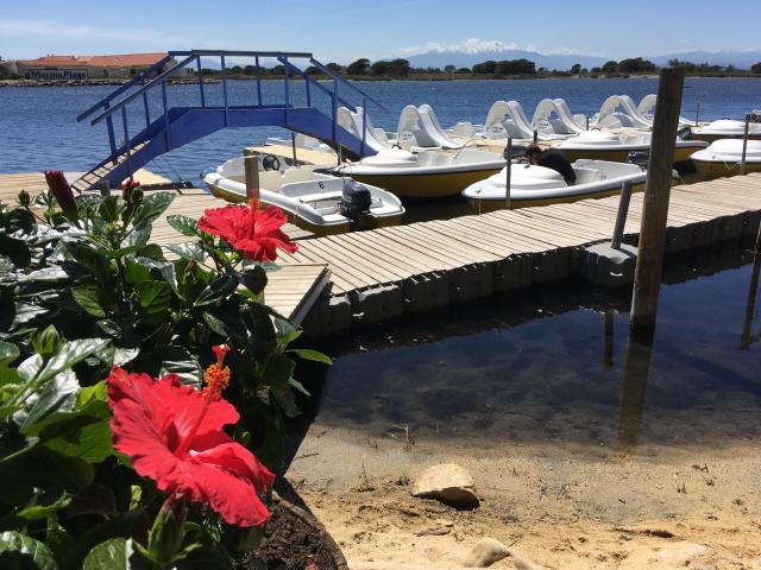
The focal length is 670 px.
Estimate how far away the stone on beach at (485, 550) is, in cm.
340.6
